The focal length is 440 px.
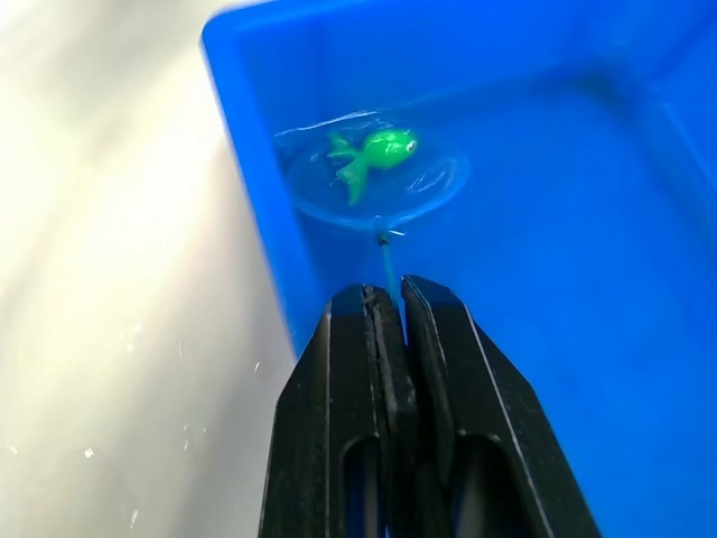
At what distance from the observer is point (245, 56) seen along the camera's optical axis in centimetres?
14.3

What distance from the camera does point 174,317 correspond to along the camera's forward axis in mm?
193

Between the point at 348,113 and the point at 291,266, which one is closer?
the point at 291,266

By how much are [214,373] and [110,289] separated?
64 millimetres

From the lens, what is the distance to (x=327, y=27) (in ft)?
0.480

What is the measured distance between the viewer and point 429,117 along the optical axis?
0.627 feet

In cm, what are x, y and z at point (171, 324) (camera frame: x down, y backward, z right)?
(2.6, -19.2, -8.2)

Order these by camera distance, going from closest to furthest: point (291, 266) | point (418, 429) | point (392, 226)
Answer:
1. point (418, 429)
2. point (291, 266)
3. point (392, 226)

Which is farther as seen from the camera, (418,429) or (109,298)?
(109,298)

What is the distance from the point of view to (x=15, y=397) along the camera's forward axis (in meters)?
0.179

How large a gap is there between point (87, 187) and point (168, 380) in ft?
0.358

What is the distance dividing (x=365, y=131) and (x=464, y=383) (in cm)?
14.4

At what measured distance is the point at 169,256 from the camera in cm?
20.4

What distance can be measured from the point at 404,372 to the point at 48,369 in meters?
0.184

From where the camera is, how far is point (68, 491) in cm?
16.7

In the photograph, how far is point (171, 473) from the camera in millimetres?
169

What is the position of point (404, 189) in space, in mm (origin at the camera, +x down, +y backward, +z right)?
(-30, -174, 18)

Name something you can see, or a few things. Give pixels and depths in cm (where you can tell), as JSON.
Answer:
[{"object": "green toy fish", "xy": [376, 148], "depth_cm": 17.3}, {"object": "net", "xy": [376, 179]}]
